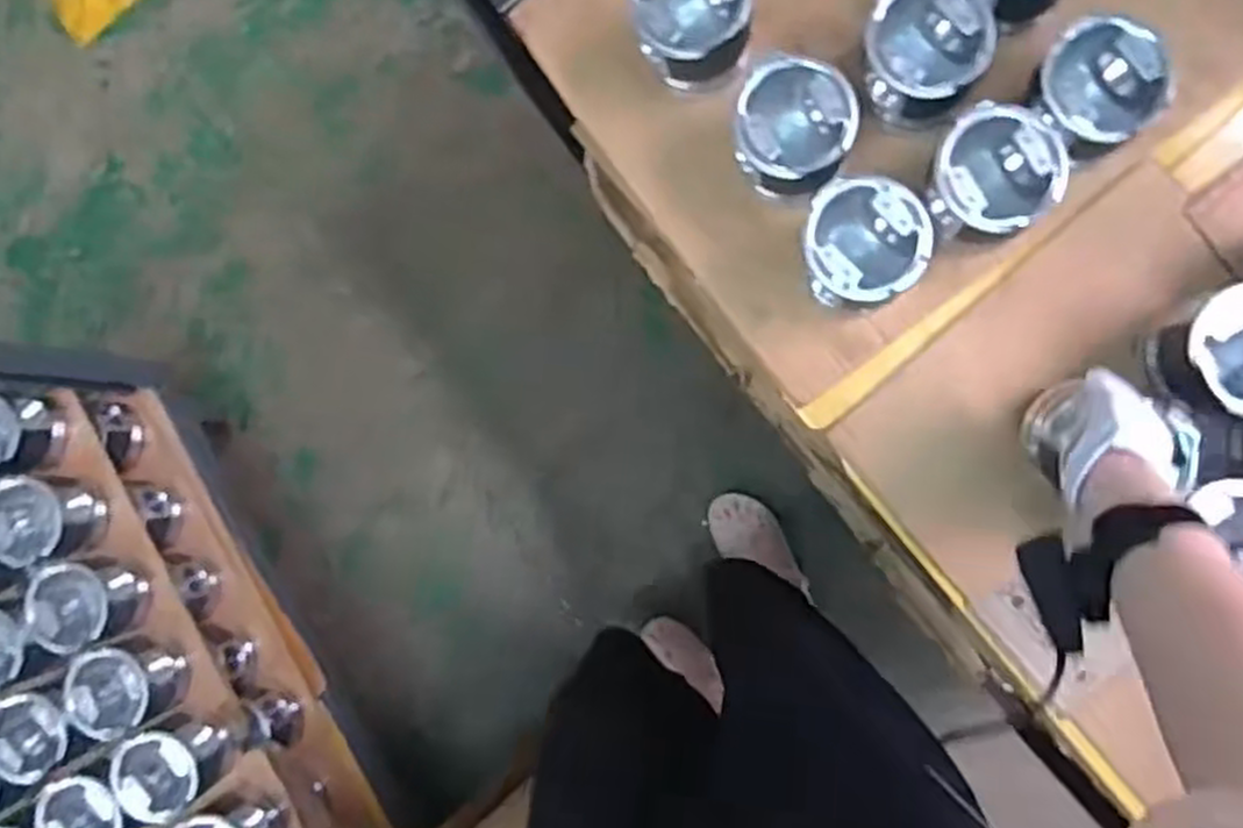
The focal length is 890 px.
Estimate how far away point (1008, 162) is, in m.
0.692
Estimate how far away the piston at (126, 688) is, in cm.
104.1
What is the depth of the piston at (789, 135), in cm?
75.5
